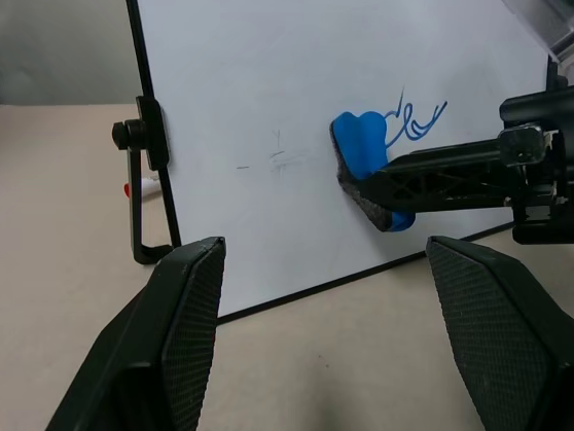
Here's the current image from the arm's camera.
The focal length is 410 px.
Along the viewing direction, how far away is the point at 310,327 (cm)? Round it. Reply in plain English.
The range from the camera to the point at 310,327 is 22cm.
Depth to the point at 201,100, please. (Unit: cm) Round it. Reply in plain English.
Seen from the camera, the point at 201,100 lies at a depth of 19cm.
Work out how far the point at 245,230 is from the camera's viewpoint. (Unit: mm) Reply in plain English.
From the lens, the point at 245,230 is about 217mm away.
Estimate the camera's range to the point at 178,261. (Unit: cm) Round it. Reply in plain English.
Relative to the camera, the point at 178,261 sits at a depth of 8cm.
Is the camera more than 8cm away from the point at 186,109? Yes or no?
Yes.
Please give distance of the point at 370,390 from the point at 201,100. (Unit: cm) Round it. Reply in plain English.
As the crow flies, the point at 370,390 to the point at 201,100 is 16cm.
